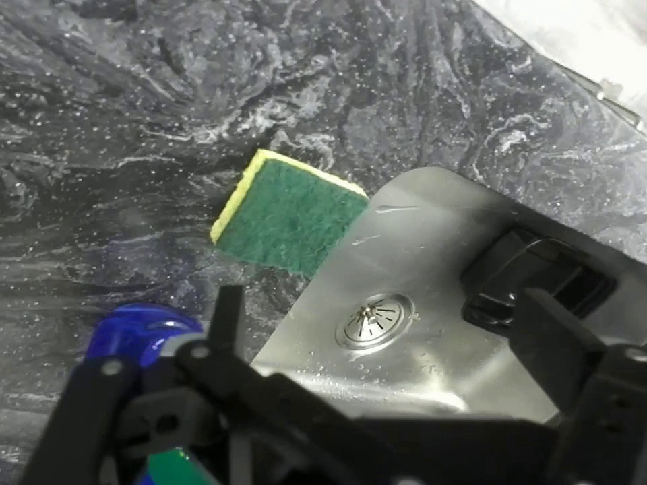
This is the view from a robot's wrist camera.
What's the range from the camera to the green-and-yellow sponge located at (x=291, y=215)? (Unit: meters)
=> 0.309 m
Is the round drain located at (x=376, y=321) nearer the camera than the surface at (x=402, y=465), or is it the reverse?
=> the surface at (x=402, y=465)
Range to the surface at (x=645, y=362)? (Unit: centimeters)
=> 11.8 cm
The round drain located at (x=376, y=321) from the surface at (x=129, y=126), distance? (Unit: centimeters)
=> 50.6 cm
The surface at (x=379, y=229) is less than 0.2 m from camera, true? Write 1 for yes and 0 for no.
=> 0
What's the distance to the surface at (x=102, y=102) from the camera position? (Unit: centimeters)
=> 24.1 cm
